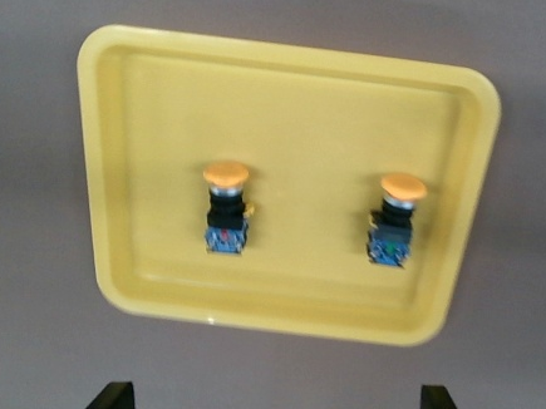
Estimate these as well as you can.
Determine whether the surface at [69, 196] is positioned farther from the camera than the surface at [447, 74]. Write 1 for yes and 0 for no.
1
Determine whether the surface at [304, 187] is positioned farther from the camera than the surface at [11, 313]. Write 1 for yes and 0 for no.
0
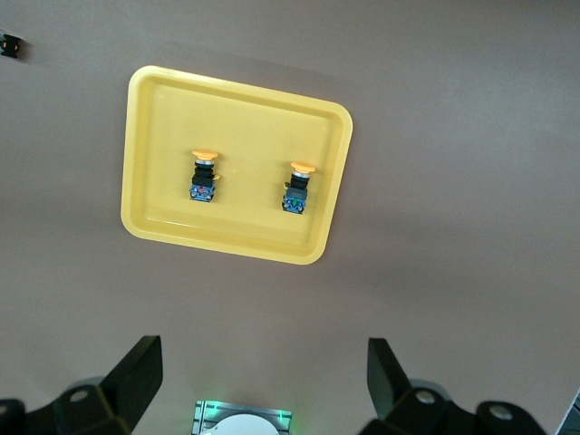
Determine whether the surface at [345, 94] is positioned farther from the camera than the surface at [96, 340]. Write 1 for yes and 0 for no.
0
